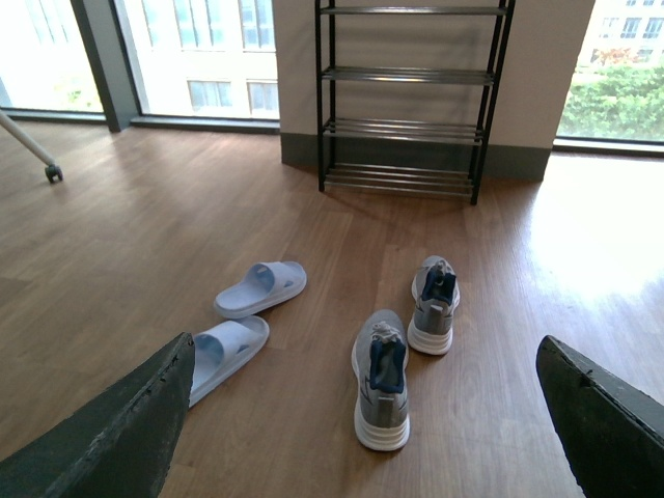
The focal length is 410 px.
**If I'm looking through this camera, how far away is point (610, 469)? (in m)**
~0.076 m

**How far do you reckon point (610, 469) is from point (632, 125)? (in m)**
~2.138 m

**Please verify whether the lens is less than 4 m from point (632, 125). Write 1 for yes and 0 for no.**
1

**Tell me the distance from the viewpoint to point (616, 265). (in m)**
~1.004 m

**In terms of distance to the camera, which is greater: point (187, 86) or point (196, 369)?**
point (187, 86)

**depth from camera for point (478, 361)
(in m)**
~0.740 m

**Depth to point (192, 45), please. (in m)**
~1.987 m

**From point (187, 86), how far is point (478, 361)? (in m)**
~1.981 m

